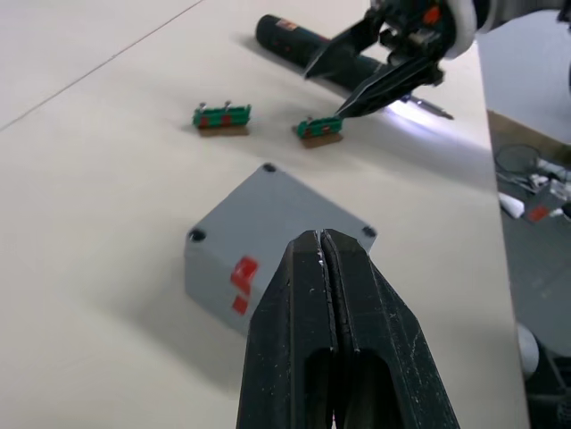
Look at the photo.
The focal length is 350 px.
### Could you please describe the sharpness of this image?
Slightly soft and blurry

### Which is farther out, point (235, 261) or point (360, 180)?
point (360, 180)

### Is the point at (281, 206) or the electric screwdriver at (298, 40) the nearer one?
the point at (281, 206)

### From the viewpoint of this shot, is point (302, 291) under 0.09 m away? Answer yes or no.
yes

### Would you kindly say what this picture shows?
A dark gripper is held over a pale table with a grey box, two small green parts and a black cylindrical tool, while another gripper reaches in from the upper right.

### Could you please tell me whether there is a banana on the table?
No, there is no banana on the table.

